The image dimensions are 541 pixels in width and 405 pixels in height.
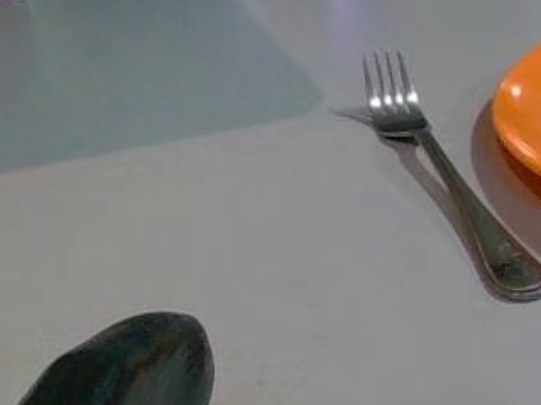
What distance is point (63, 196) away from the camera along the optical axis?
11.56 inches

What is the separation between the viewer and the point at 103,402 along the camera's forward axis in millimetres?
71

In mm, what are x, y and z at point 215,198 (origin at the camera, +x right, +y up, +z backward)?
(-21, 1, -277)

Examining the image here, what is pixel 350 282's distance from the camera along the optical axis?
217 mm

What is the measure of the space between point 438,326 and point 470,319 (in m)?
0.010

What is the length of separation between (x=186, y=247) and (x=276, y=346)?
0.066 metres

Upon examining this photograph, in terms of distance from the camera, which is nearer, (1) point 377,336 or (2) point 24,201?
(1) point 377,336

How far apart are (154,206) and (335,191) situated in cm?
7.1

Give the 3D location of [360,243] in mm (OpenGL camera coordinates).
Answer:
(31, -14, -235)

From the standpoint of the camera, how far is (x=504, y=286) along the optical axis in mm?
205

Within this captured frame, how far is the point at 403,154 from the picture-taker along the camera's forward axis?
0.959 ft

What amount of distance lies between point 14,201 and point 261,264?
0.119 meters

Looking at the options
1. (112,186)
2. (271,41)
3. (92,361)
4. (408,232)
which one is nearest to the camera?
(92,361)

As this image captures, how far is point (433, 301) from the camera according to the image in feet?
0.669

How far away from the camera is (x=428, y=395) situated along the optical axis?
171 millimetres

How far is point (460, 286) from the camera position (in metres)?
0.209

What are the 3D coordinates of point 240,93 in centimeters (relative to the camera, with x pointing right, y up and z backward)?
(-1.5, 5.7, -37.5)

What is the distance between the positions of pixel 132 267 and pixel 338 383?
92mm

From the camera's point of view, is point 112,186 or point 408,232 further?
point 112,186

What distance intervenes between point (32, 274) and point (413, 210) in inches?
5.33

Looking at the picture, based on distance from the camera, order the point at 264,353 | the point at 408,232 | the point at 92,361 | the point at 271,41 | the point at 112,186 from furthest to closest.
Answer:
the point at 271,41 > the point at 112,186 > the point at 408,232 > the point at 264,353 > the point at 92,361

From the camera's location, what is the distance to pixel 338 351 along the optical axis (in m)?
0.190
